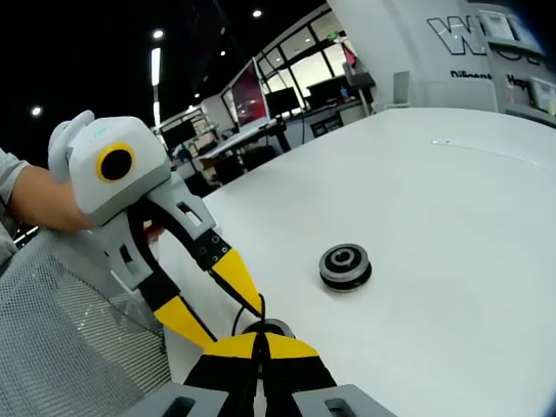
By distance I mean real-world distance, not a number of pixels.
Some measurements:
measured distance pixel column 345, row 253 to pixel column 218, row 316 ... 13.0 cm
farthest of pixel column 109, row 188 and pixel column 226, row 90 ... Pixel column 226, row 90
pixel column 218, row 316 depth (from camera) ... 18.2 cm
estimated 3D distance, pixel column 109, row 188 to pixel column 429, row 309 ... 23.3 cm
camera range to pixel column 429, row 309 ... 11.3 cm
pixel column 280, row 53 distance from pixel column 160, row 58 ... 243.3 cm
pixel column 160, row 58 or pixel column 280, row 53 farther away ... Pixel column 280, row 53
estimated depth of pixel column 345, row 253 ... 17.1 cm
